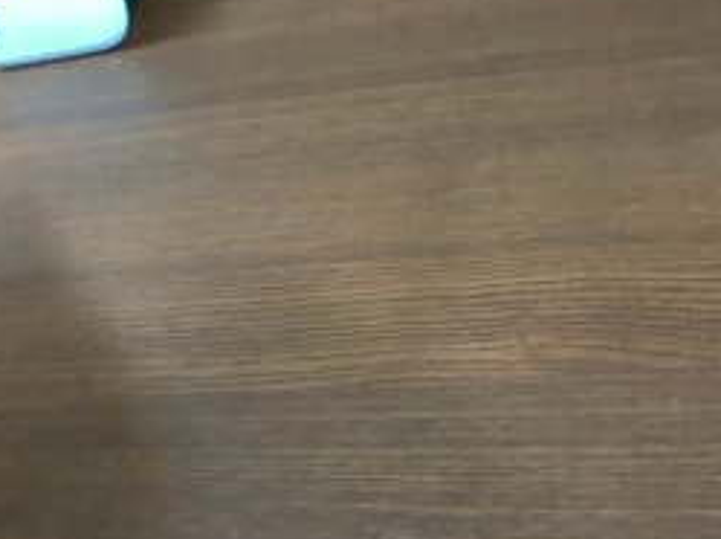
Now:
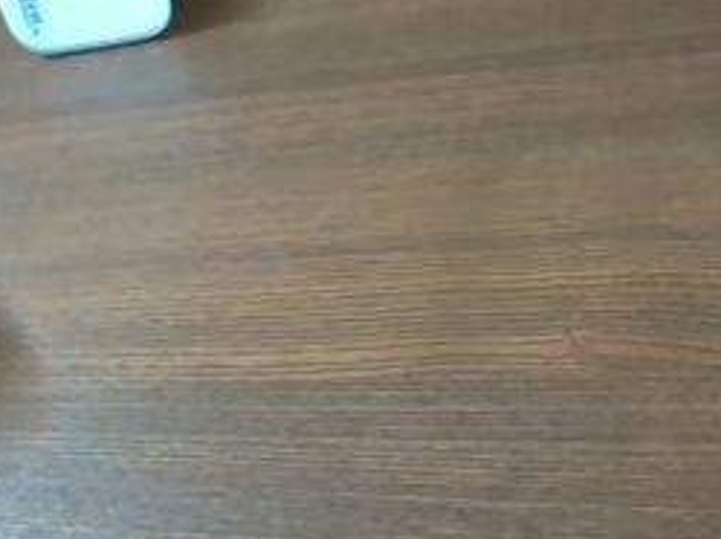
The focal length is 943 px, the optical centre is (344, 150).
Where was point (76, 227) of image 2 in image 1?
[32, 240]
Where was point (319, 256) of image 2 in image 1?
[277, 266]
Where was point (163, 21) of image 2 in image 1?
[120, 32]
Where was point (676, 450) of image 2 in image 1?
[627, 453]
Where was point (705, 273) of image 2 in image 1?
[656, 277]
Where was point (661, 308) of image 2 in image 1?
[613, 312]
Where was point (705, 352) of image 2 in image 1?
[656, 355]
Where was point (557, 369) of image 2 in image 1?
[511, 375]
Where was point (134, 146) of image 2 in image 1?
[91, 158]
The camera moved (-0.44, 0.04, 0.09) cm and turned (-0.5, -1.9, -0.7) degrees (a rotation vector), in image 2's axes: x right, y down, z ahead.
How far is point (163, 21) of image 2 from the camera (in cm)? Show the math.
In image 1: (120, 32)
Lens distortion: small
Corrected for the turn = (120, 32) rotated by (0.5, 1.9, 0.7) degrees = (154, 22)
Parallax in x = 154 - 163 = -9 px, too small to triangulate
Depth by eye: about 46.5 cm
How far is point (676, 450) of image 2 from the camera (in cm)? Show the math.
In image 1: (627, 453)
Lens distortion: small
Corrected for the turn = (627, 453) rotated by (0.5, 1.9, 0.7) degrees = (657, 451)
Parallax in x = 657 - 676 = -19 px
Pixels from centre = 657 - 344 = 313 px
Depth = (focal length * move right - pixels from centre * move ahead) / parallax = (943 * (-0.44) - 313 * 0.09) / (-19) = (-414.92 - 28.17) / (-19) = -443.09 / (-19) = 23.3 cm
